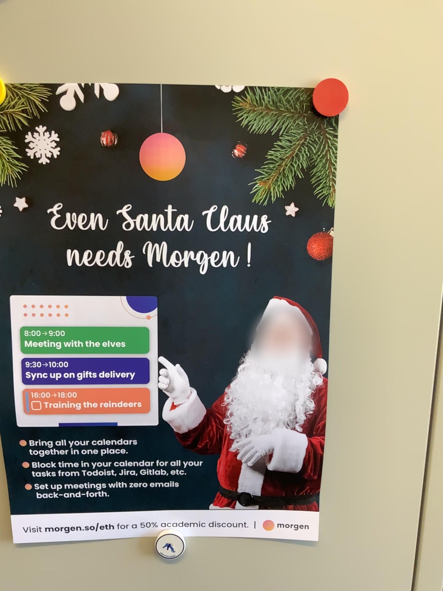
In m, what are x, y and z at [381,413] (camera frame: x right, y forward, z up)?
(0.15, 0.47, -0.12)

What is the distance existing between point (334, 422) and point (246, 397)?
0.09 meters

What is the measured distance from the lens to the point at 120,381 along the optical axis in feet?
1.45

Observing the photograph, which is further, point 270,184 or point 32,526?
point 32,526

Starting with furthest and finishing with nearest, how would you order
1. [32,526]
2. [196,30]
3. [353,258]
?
[32,526]
[353,258]
[196,30]

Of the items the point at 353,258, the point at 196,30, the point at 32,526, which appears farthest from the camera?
the point at 32,526

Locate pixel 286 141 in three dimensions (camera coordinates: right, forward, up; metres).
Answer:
(0.06, 0.42, 0.13)

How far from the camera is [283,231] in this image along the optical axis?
432mm

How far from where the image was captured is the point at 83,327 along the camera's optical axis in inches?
17.1

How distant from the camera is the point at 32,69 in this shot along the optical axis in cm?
41

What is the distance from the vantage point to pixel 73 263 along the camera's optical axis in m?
0.43

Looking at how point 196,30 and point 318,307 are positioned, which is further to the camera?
point 318,307

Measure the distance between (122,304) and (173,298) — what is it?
0.15 feet

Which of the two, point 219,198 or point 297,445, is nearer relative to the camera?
point 219,198

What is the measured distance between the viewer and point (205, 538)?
492mm

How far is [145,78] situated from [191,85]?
4cm

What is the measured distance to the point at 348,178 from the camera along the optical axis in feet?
1.40

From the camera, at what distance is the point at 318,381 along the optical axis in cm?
45

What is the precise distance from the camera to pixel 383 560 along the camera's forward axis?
0.50 m

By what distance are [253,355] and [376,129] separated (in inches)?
8.8

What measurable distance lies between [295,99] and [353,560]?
0.45 meters

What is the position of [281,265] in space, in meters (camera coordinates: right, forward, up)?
(0.05, 0.44, 0.02)

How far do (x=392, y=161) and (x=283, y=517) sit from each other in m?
0.35
